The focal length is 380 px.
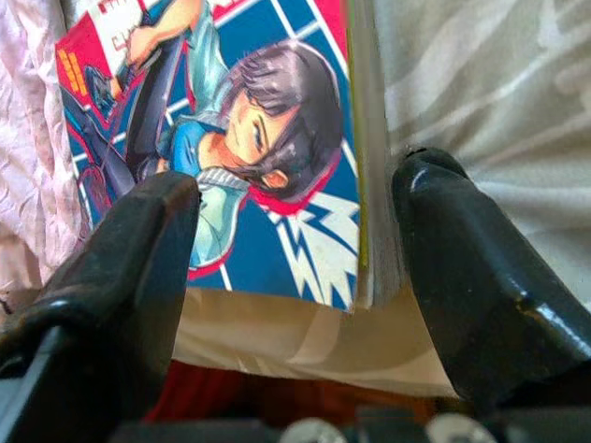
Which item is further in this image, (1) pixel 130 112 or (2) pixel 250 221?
(1) pixel 130 112

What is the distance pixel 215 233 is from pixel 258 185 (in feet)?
0.084

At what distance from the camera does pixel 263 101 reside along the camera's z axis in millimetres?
106

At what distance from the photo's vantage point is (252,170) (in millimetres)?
112

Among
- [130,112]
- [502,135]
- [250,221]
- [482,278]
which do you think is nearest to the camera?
[482,278]

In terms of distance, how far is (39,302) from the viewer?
5.4 centimetres

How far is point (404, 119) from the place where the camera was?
0.095 metres

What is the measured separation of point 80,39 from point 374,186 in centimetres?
15.4

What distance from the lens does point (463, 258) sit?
0.067 metres

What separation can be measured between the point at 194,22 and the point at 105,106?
0.067 m

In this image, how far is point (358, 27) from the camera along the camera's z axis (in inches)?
3.52

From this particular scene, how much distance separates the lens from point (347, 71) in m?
0.090

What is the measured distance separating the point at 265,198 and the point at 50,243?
0.682 feet

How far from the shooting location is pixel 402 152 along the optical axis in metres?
0.098

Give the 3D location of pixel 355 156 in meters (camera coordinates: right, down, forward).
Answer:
(0.014, -0.016, 0.090)

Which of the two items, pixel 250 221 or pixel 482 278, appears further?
pixel 250 221

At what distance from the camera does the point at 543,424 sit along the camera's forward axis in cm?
4.7

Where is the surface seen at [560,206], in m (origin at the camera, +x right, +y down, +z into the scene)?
(0.055, -0.003, 0.077)

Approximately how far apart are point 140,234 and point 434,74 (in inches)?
2.95

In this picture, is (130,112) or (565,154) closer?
(565,154)

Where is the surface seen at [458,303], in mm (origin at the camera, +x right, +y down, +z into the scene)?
(30, 15, 70)

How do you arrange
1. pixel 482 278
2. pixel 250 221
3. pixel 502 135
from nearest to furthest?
pixel 482 278, pixel 502 135, pixel 250 221

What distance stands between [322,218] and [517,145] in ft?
0.155
